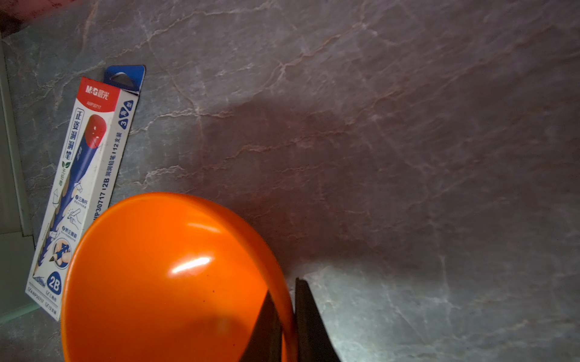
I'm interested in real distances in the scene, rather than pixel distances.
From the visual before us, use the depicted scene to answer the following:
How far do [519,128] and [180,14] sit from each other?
0.749 feet

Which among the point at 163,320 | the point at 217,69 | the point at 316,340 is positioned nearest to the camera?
the point at 316,340

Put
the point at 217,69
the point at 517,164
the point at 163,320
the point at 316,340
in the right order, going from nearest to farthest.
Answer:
1. the point at 316,340
2. the point at 517,164
3. the point at 163,320
4. the point at 217,69

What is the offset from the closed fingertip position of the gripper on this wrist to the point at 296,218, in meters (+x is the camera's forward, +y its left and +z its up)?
(0.031, -0.006, 0.027)

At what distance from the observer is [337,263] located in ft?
0.389

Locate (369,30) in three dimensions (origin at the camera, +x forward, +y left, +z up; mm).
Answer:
(120, -49, 81)

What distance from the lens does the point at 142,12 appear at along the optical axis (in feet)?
0.563

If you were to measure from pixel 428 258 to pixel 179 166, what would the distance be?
168 millimetres

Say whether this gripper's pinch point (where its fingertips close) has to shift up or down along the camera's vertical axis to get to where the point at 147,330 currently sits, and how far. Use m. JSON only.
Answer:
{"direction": "down", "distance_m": 0.032}

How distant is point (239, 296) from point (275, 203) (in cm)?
5.6

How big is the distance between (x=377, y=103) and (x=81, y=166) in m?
0.220

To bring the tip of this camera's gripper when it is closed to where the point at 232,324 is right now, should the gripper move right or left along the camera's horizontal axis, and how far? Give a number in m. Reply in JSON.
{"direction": "left", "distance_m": 0.033}

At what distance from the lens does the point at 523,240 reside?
0.096m

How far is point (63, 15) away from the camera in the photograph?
0.662ft

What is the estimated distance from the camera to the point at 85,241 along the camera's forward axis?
0.096 m

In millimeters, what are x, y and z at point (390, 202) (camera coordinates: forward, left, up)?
(112, -58, -13)

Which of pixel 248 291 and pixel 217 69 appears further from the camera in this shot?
pixel 217 69

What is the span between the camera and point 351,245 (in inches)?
4.60

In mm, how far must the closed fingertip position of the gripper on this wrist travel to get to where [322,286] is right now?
34

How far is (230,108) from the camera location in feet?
0.470

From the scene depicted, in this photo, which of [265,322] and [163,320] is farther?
[163,320]

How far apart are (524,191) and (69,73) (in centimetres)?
35.2

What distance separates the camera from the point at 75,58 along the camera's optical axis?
19.3cm

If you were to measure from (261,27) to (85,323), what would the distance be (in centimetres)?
19.0

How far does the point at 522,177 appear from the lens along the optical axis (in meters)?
0.097

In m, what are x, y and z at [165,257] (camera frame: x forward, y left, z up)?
(0.120, 0.071, -0.044)
